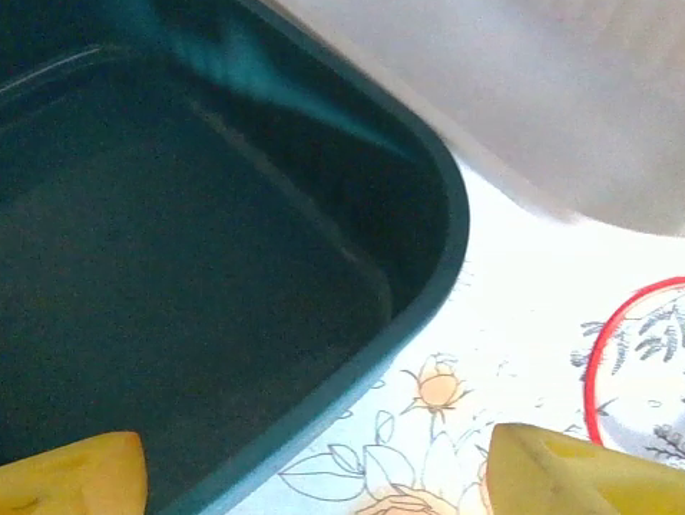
Prompt: Is the dark teal plastic bin at (129, 237) or pixel (662, 429) the nearer one?
Response: pixel (662, 429)

Prompt: How far off is pixel (300, 217) from the dark teal plastic bin at (129, 237)? Give it in cm. Leave out the unit.
Response: 6.7

Prompt: does pixel (83, 36) exceed 40 cm in distance from the camera
Answer yes or no.
Response: no

Prompt: What is the distance between the camera and pixel (681, 63)? Give it in cm. Leave out the unit.
Response: 25.2

